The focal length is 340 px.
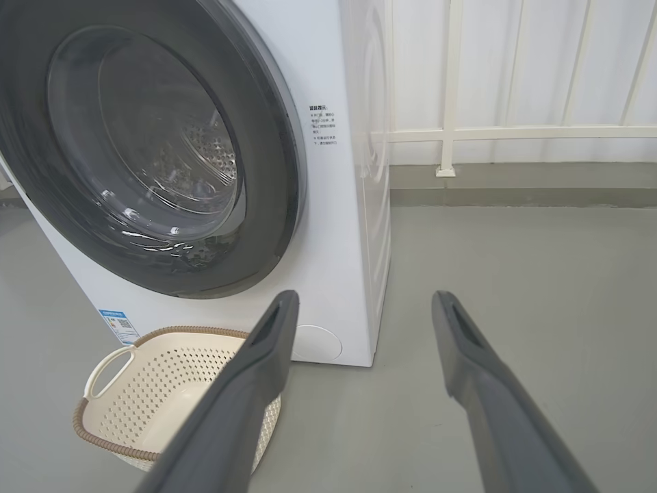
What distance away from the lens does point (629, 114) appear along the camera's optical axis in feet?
3.194

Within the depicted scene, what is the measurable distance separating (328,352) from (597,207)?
1.010 m

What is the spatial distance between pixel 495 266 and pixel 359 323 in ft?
1.580

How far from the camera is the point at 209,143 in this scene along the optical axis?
473 millimetres

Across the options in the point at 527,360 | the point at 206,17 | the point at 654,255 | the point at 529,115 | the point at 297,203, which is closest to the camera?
the point at 206,17

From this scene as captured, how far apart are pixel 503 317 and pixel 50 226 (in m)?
0.892

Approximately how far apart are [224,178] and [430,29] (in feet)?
2.893

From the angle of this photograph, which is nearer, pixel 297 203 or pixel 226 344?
pixel 297 203

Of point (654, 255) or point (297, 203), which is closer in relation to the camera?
point (297, 203)

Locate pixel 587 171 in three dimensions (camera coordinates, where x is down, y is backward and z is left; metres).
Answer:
(-0.263, -1.099, -0.906)

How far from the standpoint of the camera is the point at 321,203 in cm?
45.1

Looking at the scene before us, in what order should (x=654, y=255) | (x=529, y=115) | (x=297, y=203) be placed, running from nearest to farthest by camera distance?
(x=297, y=203) < (x=654, y=255) < (x=529, y=115)

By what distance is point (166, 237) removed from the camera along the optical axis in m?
0.560

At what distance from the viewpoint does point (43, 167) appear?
1.701ft

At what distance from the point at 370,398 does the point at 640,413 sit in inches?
17.34

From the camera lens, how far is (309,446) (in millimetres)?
540

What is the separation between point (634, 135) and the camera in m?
0.995

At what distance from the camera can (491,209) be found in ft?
3.579

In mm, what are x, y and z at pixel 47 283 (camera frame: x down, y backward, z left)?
(115, -1090, 882)

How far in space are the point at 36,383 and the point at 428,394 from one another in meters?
0.825

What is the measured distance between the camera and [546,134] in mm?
1048

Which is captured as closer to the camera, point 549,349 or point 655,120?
point 549,349

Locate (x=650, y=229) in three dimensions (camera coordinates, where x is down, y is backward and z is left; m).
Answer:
(-0.051, -0.886, -0.932)
